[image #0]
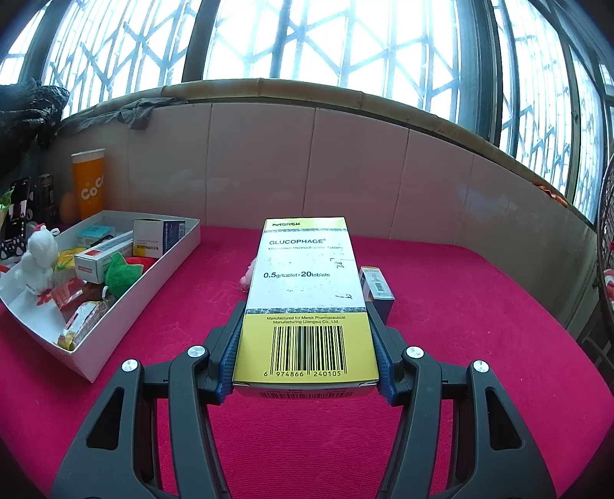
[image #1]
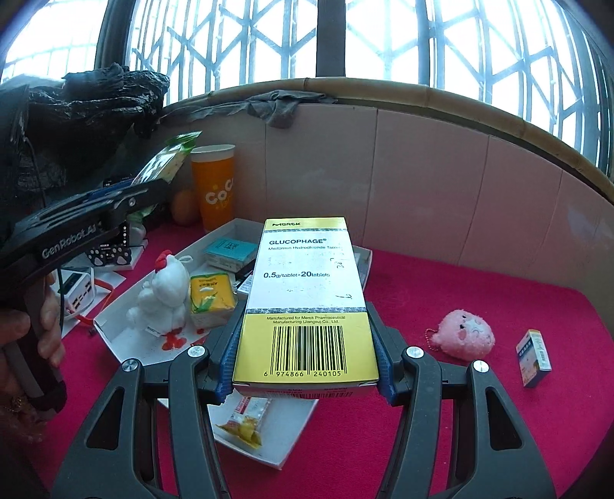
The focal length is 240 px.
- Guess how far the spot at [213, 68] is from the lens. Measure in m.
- about 0.545 metres
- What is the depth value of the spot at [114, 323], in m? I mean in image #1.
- about 0.211 metres
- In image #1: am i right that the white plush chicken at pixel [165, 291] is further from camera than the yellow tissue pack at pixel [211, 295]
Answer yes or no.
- no
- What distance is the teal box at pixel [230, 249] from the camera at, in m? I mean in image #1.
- about 0.343 metres
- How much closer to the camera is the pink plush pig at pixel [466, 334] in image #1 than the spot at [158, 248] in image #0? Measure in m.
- 0.059 metres
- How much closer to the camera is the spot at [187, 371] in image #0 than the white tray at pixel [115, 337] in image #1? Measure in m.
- 0.147 metres
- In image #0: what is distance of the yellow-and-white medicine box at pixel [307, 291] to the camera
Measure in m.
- about 0.110 metres
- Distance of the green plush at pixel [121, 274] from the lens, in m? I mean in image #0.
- about 0.187 metres
